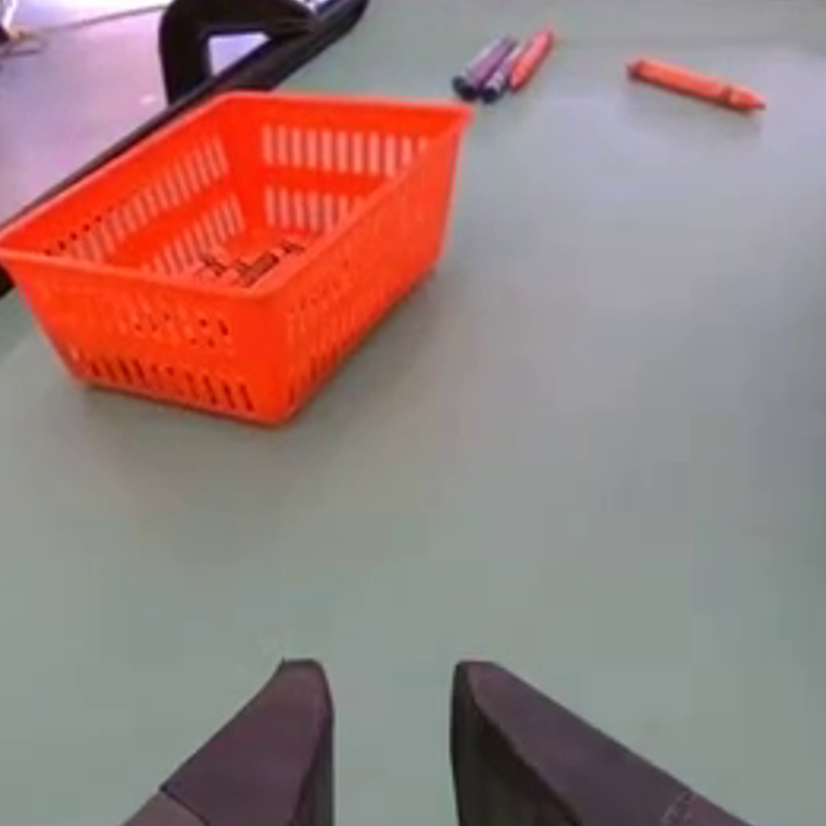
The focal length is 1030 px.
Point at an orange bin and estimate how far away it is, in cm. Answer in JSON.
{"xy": [204, 219], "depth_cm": 43.7}
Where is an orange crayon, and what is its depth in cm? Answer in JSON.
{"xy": [653, 71], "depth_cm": 55.6}
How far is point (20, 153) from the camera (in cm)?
270.2
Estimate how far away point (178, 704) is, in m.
0.266
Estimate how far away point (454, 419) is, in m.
0.348
